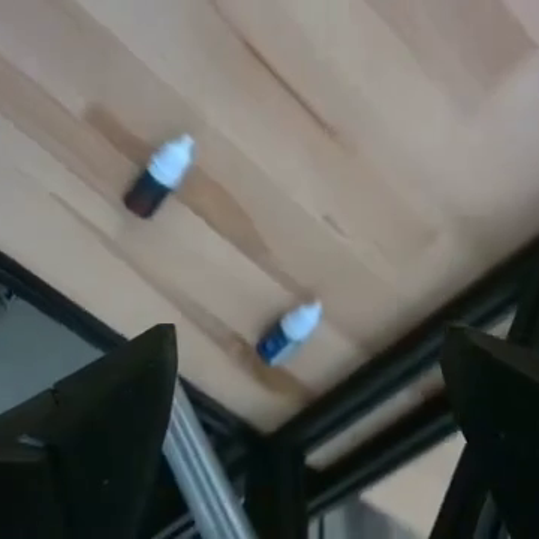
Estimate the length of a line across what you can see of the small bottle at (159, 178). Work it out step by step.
Physical span ~ 4.9 cm
Edges: (135, 213), (190, 135)
Span in the image = sqrt((190 - 135)**2 + (213 - 135)**2) = 95 px
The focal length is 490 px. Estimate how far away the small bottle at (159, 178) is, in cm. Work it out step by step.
Distance from the camera = focal length * physical span / span in the image = 490 * 4.9 / 95 = 25.3 cm
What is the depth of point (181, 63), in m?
0.232
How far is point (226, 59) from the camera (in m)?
0.231
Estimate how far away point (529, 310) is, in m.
0.241
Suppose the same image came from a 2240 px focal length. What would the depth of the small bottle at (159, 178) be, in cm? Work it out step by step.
Distance from the camera = focal length * physical span / span in the image = 2240 * 4.9 / 95 = 115.5 cm
